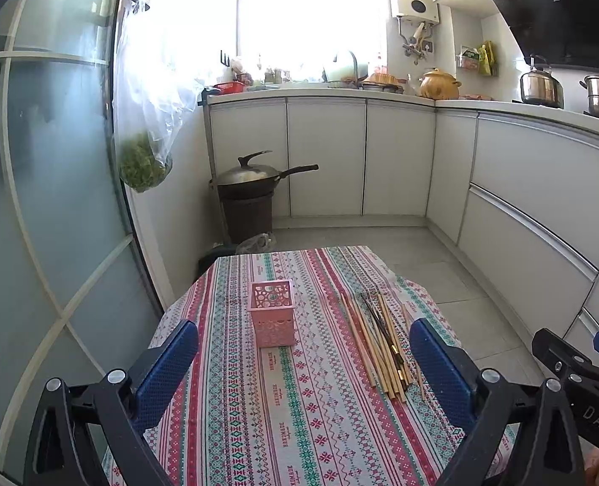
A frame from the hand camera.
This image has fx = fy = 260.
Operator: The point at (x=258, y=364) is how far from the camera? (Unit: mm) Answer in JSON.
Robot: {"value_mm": 405}
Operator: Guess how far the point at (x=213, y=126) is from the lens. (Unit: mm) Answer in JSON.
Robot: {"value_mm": 1190}
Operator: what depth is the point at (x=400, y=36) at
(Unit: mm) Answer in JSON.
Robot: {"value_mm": 1321}
